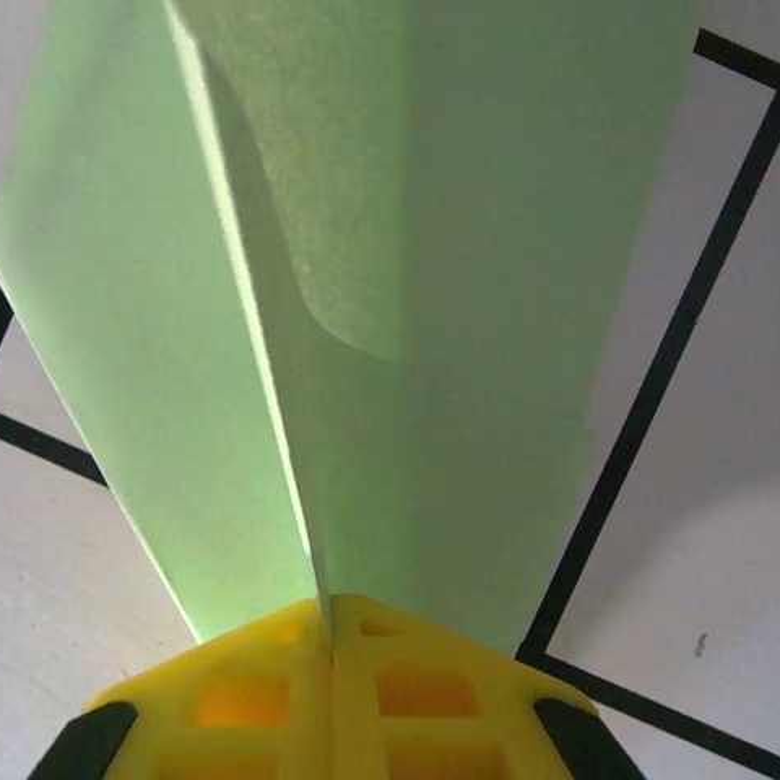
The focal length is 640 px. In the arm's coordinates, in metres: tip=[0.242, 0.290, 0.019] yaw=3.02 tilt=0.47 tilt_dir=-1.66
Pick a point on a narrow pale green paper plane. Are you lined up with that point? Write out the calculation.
Narrow pale green paper plane: pixel (446, 244)
Going straight down, the gripper lands at: (329, 610)
Offset right in the picture ≈ 0.019 m
Offset up in the picture ≈ 0.058 m
Picture right, in the arm's axes = (cos(yaw), sin(yaw)) = (cos(3.02), sin(3.02)) = (-0.993, 0.121)
Picture up, in the arm's axes = (-sin(yaw), cos(yaw)) = (-0.121, -0.993)
Move = offset right · picture right + offset up · picture up = 0.019 · (-0.993, 0.121) + 0.058 · (-0.121, -0.993) = (-0.026, -0.055) m
Goal = tip + move = (0.242, 0.290) + (-0.026, -0.055) = (0.216, 0.235) m
Distance to move = √((-0.026)² + (-0.055)²) = 0.061 m
Lined up (within 0.02 m)? 0.061 ≥ 0.02, so no
